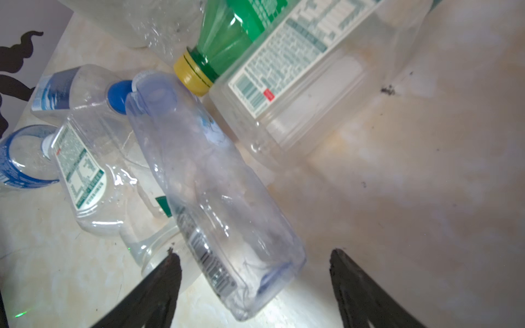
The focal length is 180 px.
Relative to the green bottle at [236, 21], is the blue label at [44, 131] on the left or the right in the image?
left

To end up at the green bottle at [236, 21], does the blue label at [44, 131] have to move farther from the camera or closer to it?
closer

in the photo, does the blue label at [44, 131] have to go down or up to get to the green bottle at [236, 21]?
up

